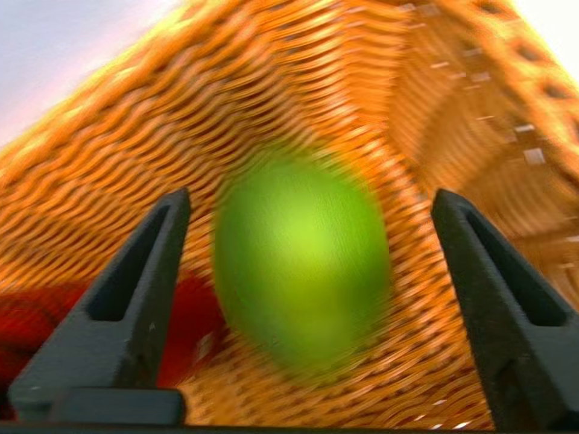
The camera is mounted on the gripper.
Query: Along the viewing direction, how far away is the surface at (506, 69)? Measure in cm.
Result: about 10.0 cm
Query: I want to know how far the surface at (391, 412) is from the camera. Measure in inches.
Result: about 6.8 in
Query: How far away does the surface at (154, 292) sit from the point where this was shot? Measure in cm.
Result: about 8.3 cm
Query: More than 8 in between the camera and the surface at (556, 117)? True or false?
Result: false
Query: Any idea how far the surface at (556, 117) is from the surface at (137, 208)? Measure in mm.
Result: about 164 mm
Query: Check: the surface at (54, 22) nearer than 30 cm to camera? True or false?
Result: true
